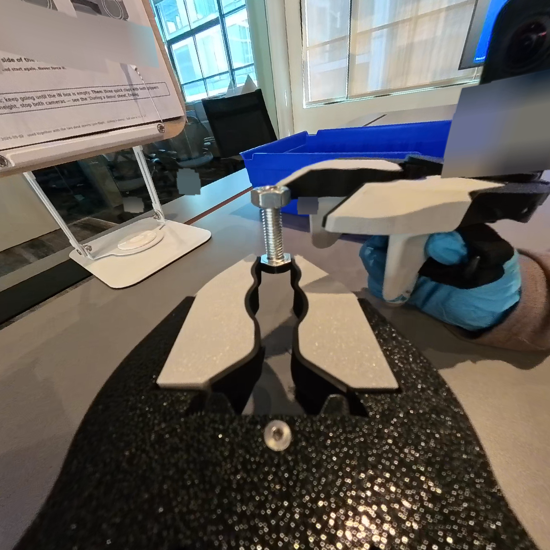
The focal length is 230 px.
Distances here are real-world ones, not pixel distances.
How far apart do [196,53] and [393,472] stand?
6290 mm

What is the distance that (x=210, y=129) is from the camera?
3351 millimetres

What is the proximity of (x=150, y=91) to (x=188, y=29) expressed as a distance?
5.906 metres

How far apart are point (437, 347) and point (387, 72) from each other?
14.394ft

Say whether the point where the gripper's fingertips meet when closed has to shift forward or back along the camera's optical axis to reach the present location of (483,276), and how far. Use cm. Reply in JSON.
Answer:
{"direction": "back", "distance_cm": 2.5}

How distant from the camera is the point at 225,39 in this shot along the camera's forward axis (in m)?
3.953

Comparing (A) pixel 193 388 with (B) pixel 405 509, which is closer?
(B) pixel 405 509

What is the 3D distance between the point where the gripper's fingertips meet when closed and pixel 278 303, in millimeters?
105

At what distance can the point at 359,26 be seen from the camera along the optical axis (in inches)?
121.00

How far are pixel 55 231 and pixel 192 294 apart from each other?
12.562 ft

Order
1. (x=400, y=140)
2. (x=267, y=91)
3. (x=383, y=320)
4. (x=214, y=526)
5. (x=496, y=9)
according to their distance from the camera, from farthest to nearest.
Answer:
1. (x=267, y=91)
2. (x=496, y=9)
3. (x=400, y=140)
4. (x=383, y=320)
5. (x=214, y=526)

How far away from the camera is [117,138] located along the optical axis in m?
0.312

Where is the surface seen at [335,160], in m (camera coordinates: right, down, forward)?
(0.038, -0.072, 0.145)

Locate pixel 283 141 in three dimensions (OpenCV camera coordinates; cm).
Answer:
(1.6, -26.8, 46.4)

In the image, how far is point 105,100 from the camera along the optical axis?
0.305 m

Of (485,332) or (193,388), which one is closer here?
(193,388)

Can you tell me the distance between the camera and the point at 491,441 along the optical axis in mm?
129

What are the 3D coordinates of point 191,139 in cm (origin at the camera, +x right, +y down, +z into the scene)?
(-116.9, -189.9, 323.0)

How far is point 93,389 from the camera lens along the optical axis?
19.0 centimetres

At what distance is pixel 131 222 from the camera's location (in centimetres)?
50.3

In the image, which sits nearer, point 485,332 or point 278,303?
point 485,332

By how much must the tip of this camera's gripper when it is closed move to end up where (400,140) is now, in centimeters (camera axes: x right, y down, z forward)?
(22.6, -23.2, 27.0)

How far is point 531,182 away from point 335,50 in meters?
4.611

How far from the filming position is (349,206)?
0.087 meters

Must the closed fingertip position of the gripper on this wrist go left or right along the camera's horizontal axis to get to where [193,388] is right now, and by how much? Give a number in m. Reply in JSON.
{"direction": "left", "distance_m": 0.022}

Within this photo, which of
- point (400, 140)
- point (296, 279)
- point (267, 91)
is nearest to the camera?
point (296, 279)

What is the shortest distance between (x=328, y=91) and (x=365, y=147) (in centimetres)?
424.5
